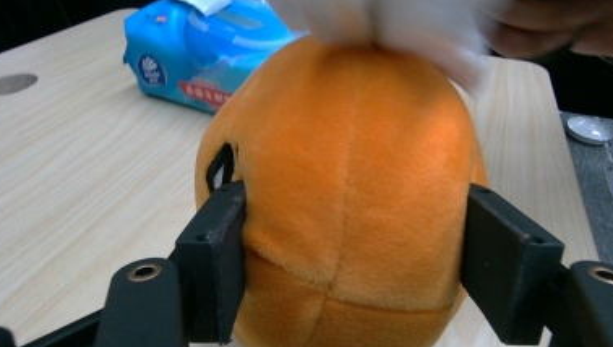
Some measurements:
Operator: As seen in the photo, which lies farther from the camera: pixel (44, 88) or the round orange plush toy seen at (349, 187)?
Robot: pixel (44, 88)
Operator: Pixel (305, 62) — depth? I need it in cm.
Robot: 9 cm
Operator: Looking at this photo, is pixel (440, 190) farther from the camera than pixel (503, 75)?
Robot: no
